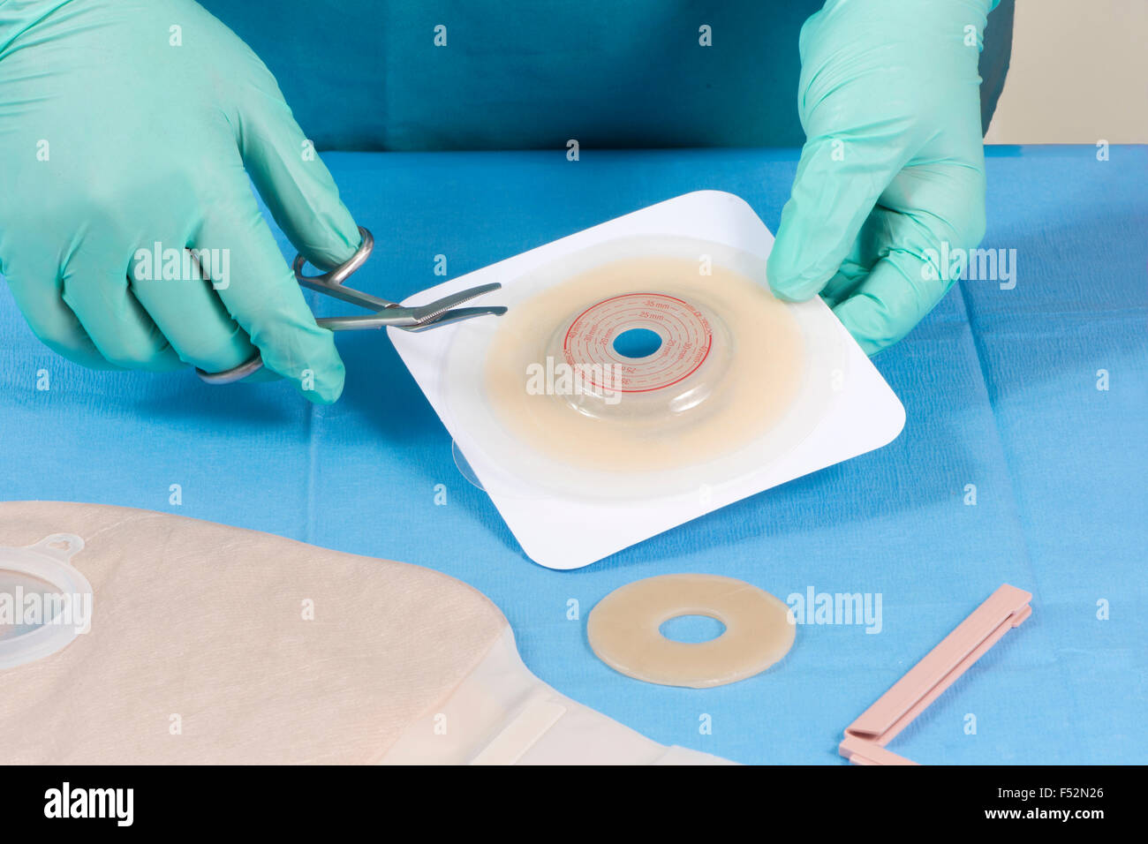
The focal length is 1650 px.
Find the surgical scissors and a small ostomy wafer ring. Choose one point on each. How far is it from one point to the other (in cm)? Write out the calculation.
Surgical scissors: pixel (370, 302), depth: about 46.1 cm
Small ostomy wafer ring: pixel (690, 661), depth: about 40.3 cm
Offset in the image plane: about 12.6 cm
Depth offset = 46.1 - 40.3 = 5.8 cm
Total distance = sqrt(offset in the image plane^2 + depth offset^2) = sqrt(12.6^2 + 5.8^2) = 13.9 cm
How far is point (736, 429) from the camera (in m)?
0.438
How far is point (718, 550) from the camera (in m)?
0.433
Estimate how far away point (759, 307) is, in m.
0.465
